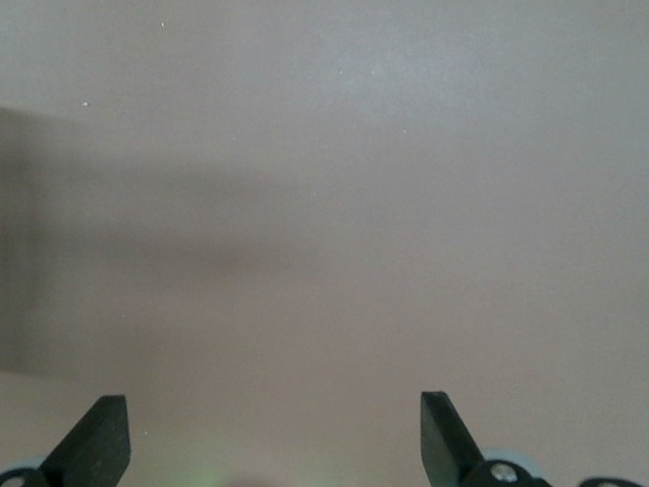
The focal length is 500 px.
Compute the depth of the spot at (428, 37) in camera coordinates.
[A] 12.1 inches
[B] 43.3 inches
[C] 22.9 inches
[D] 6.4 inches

C

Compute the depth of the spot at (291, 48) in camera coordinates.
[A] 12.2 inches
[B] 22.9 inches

B

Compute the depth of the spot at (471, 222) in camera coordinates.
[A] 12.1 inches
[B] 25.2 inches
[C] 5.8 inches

B

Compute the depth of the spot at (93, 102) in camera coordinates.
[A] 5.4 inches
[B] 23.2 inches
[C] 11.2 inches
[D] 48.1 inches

B

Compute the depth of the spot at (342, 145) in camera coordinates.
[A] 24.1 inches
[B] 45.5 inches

A

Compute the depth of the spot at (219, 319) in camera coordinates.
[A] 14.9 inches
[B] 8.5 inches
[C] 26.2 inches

C

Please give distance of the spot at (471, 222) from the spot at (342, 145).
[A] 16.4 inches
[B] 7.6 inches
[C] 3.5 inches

B

